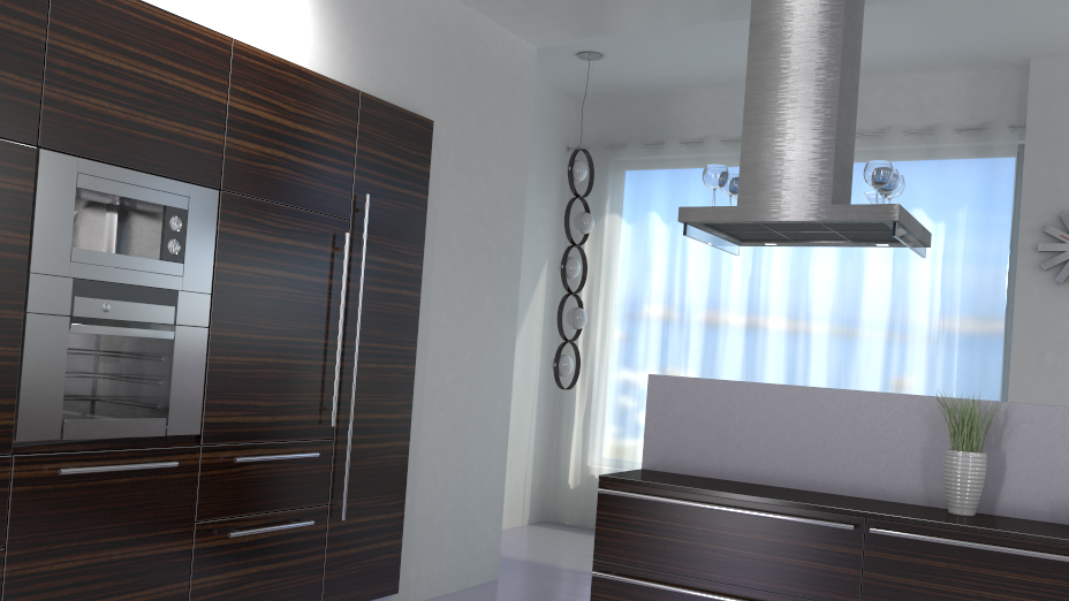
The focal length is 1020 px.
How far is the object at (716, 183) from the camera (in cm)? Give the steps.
Endpoints: (710, 164), (711, 206)
True size: about 20.3 cm
Apparent size = sqrt((711 - 710)^2 + (206 - 164)^2) = 42 px
Distance from the camera = focal length * true size / apparent size = 1020 * 20.3 / 42 = 493.0 cm
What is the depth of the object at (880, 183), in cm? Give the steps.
Endpoints: (881, 160), (881, 203)
True size: about 19.2 cm
Apparent size = 203 - 160 = 43 px
Distance from the camera = focal length * true size / apparent size = 1020 * 19.2 / 43 = 455.4 cm
